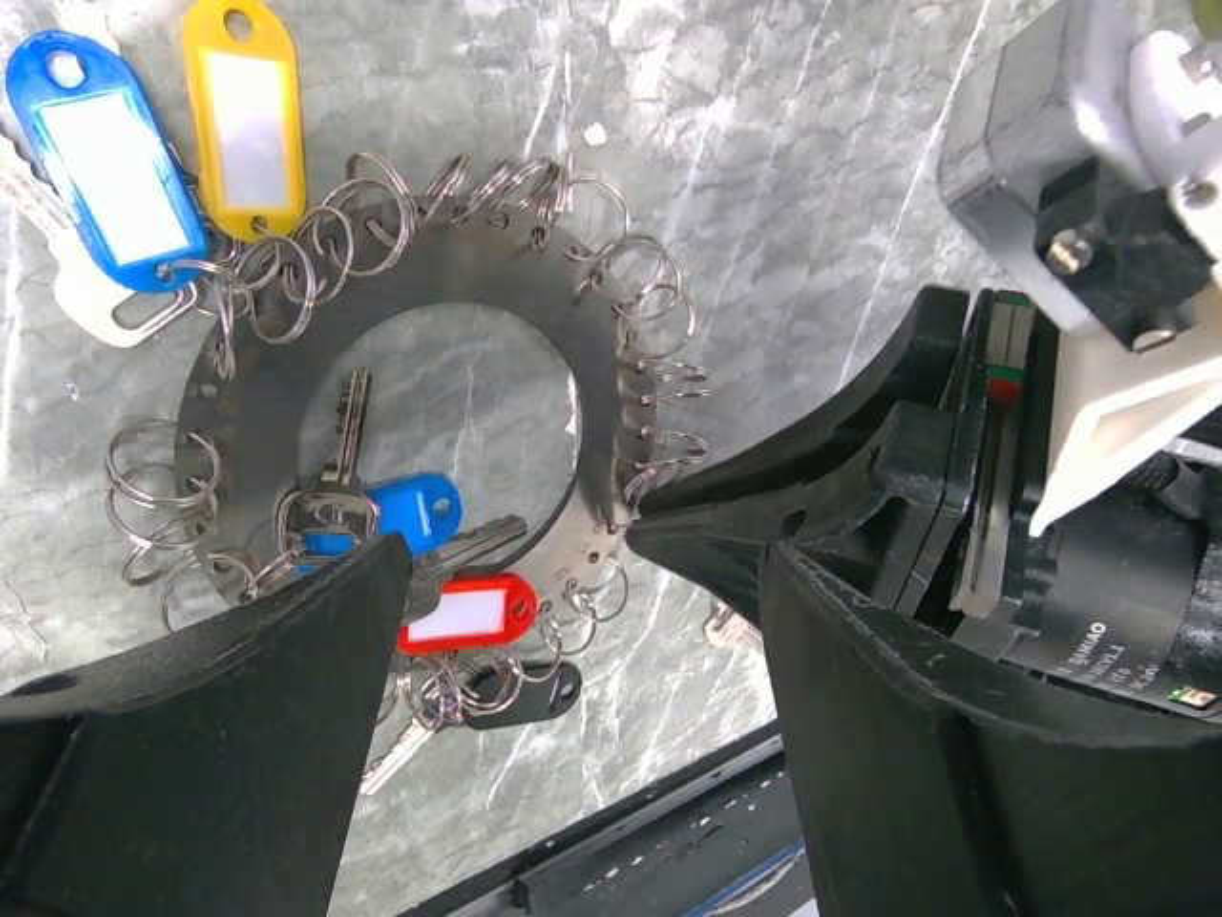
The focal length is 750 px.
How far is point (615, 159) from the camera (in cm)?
21.3
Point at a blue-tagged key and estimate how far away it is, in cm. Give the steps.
Location: (79, 100)
Edge pixels: (55, 186), (161, 135)
Apparent size = sqrt((161 - 55)^2 + (186 - 135)^2) = 118 px
True size: about 2.3 cm
Distance from the camera = focal length * true size / apparent size = 750 * 2.3 / 118 = 14.6 cm
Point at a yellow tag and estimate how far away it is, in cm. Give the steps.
Location: (239, 48)
Edge pixels: (194, 122), (299, 114)
Apparent size = sqrt((299 - 194)^2 + (122 - 114)^2) = 105 px
True size: about 2.1 cm
Distance from the camera = focal length * true size / apparent size = 750 * 2.1 / 105 = 15.0 cm
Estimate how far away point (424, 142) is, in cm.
18.3
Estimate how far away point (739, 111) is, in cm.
23.0
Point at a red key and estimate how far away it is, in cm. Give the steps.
Location: (485, 610)
Edge pixels: (421, 619), (537, 604)
Apparent size = sqrt((537 - 421)^2 + (619 - 604)^2) = 117 px
True size: about 3.8 cm
Distance from the camera = focal length * true size / apparent size = 750 * 3.8 / 117 = 24.4 cm
